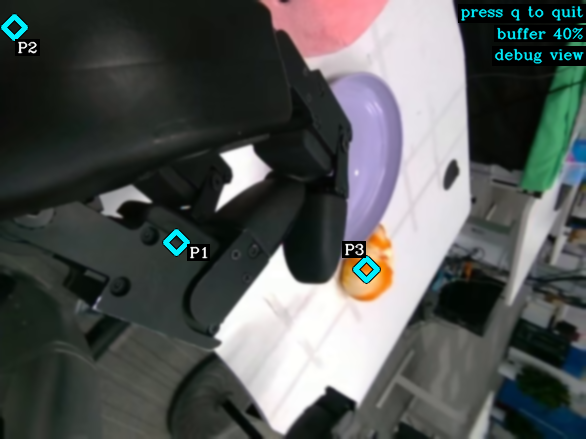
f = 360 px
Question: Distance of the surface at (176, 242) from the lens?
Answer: It's roughly 8.9 centimetres from the lens.

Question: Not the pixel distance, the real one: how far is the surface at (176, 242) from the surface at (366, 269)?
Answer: Around 40.6 centimetres, point to point.

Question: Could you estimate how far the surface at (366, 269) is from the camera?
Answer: It's 47.3 centimetres away.

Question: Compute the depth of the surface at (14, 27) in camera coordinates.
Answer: Close to 5.0 centimetres.

